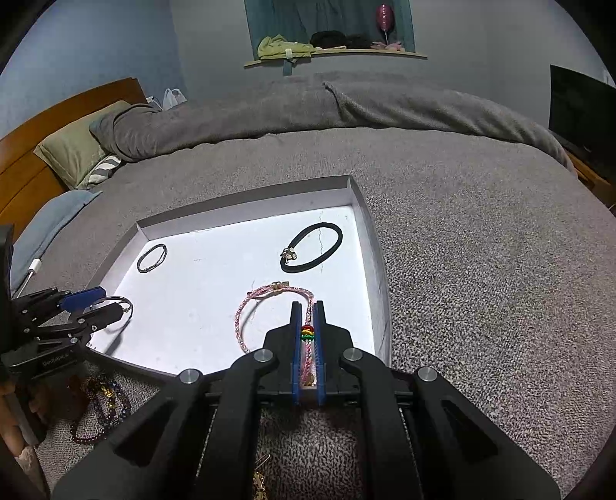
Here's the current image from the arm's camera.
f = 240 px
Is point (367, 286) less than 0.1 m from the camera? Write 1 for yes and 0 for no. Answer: 0
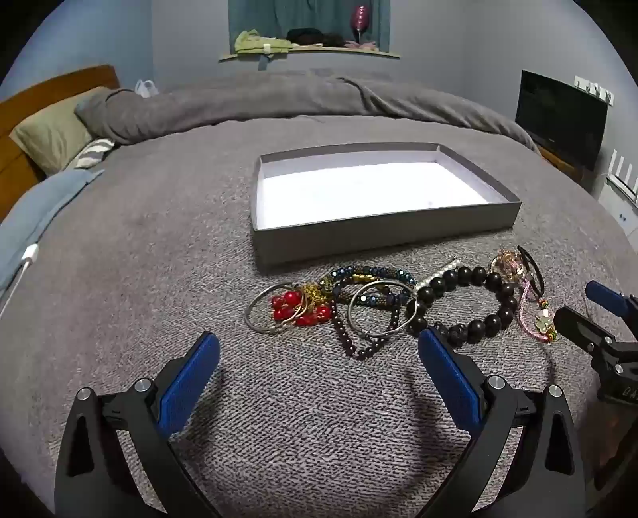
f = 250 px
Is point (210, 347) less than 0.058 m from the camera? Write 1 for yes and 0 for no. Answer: 0
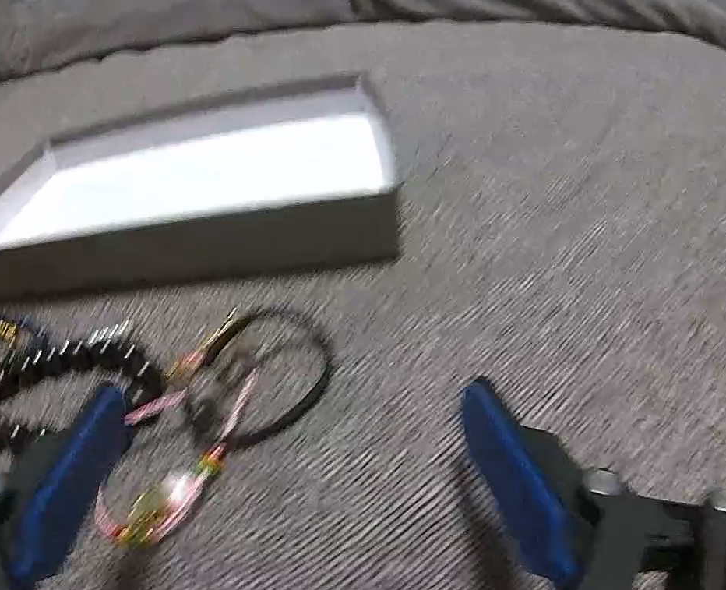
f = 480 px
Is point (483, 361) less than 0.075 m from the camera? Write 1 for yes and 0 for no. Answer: 0
